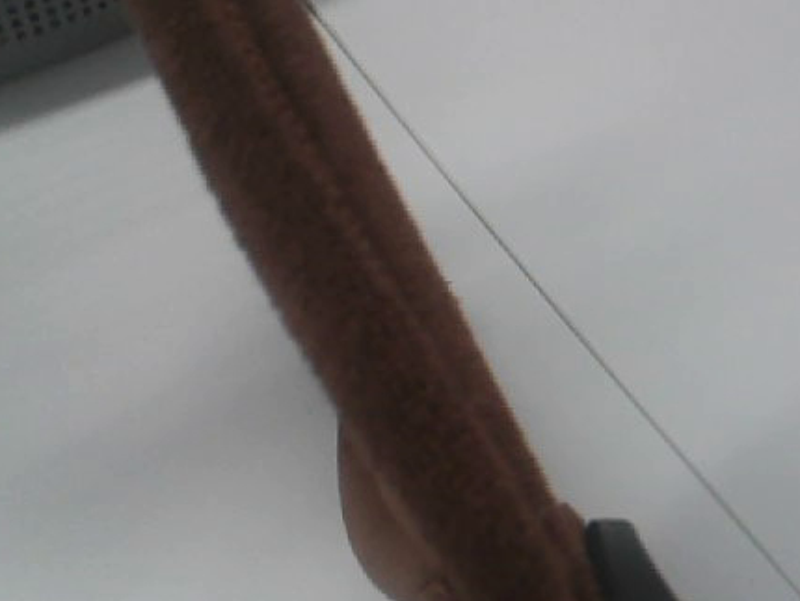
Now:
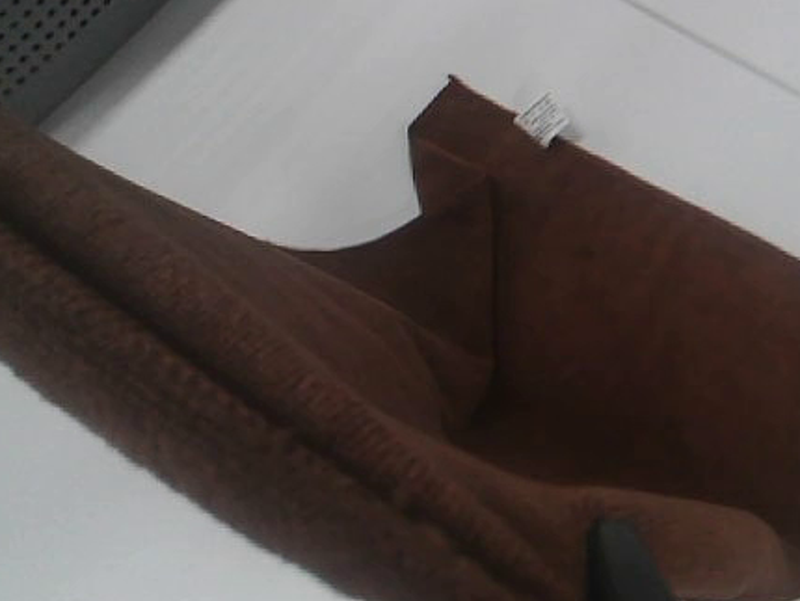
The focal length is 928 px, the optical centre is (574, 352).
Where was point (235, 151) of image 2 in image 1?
[63, 253]
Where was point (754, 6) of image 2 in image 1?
[614, 311]
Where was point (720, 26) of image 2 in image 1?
[578, 318]
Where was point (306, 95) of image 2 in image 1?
[162, 226]
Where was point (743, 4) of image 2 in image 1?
[605, 306]
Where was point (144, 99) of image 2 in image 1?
out of view
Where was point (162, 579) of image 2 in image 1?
out of view
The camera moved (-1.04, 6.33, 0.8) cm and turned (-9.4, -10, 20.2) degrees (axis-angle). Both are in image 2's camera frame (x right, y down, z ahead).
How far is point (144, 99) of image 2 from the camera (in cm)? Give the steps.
Match in image 1: out of view, so can't triangulate
Depth by eye ≈ 59.3 cm
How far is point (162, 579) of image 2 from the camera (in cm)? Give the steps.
Match in image 1: out of view, so can't triangulate
Depth by eye ≈ 49.2 cm
